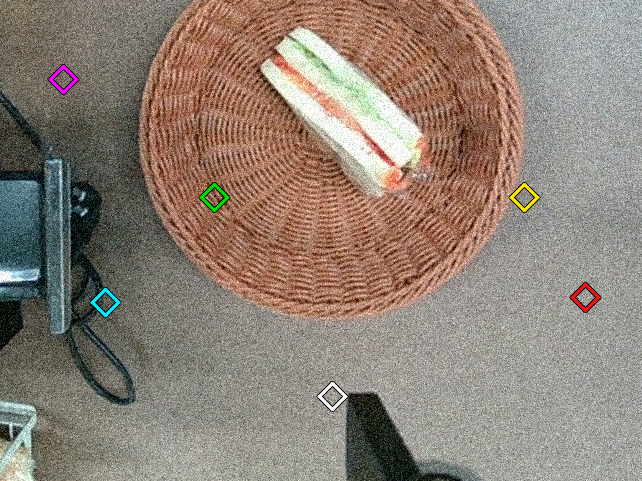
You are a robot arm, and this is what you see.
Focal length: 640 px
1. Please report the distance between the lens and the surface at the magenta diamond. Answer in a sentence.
Relative to the camera, the surface at the magenta diamond sits at a depth of 53.2 cm.
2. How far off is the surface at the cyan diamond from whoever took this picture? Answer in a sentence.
From the lens, the surface at the cyan diamond is about 60.7 cm away.
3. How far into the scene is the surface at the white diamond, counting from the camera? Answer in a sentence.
The surface at the white diamond sits 63.1 cm from the camera.
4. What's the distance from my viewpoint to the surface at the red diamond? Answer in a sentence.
Looking through the camera, the surface at the red diamond is about 58.4 cm away.
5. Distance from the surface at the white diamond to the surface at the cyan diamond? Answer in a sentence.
The surface at the cyan diamond and the surface at the white diamond are 23.7 cm apart.
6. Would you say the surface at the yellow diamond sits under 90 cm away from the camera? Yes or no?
yes
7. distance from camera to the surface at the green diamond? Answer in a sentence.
The surface at the green diamond lies at roughly 54.9 cm from the camera.
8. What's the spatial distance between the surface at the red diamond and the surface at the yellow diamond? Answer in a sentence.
Going straight from the surface at the red diamond to the surface at the yellow diamond covers 10.7 cm.
